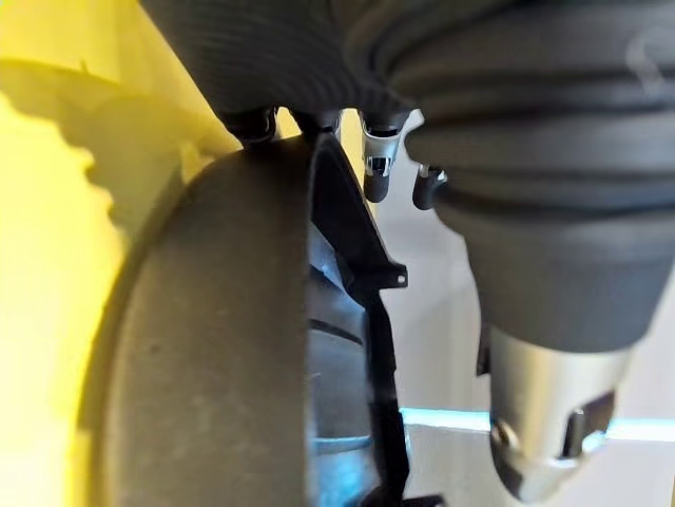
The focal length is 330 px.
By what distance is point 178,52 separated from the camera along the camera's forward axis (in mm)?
71

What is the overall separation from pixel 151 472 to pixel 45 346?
41 millimetres

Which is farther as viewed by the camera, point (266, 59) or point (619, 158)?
point (266, 59)

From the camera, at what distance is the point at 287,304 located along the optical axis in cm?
8.1

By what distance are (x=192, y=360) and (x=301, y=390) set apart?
3.0 cm

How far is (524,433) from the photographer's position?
0.070 metres

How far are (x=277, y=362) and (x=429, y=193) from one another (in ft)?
0.354

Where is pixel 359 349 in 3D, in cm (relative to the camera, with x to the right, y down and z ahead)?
(1.1, 6.1, 26.1)

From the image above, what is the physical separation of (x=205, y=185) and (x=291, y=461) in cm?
9.0

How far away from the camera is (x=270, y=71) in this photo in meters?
0.072

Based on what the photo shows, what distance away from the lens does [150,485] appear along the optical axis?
0.236 ft

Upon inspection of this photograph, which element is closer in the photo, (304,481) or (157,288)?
(304,481)

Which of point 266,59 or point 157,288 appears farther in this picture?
point 157,288

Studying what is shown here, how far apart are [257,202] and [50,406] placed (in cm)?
7.4

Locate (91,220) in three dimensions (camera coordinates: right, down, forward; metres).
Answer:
(-0.070, -0.014, 0.091)

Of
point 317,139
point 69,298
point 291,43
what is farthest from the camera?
point 317,139

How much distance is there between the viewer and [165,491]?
7.1cm

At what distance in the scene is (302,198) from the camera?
0.319 ft

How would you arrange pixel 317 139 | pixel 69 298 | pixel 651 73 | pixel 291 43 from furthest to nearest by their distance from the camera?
1. pixel 317 139
2. pixel 69 298
3. pixel 291 43
4. pixel 651 73

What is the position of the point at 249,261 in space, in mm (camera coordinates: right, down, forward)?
(-26, -3, 91)

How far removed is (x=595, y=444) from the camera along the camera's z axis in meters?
0.067

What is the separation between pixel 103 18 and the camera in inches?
3.61

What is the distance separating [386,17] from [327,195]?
0.443ft
